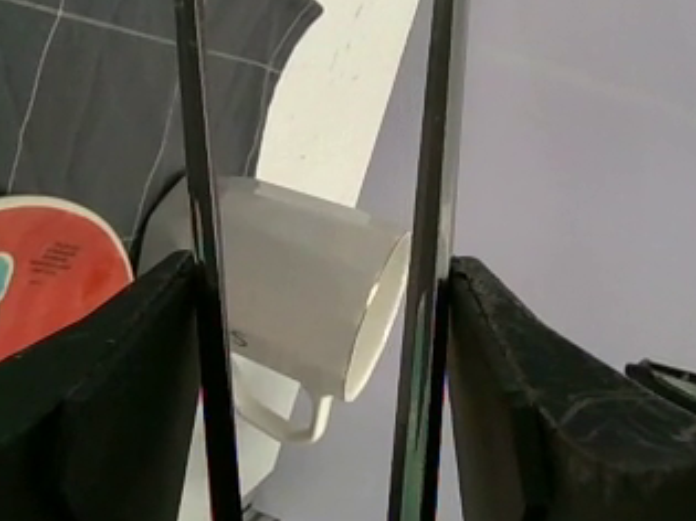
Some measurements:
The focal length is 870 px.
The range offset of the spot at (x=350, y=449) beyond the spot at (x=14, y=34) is 58cm.
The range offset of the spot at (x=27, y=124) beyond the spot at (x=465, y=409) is 16cm.
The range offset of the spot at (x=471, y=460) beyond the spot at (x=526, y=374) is 2cm.
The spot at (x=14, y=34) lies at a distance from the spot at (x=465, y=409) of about 21cm.
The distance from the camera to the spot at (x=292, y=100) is 52cm.
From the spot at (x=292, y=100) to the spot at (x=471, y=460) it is 43cm.
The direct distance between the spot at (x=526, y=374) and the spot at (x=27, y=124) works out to 24cm.
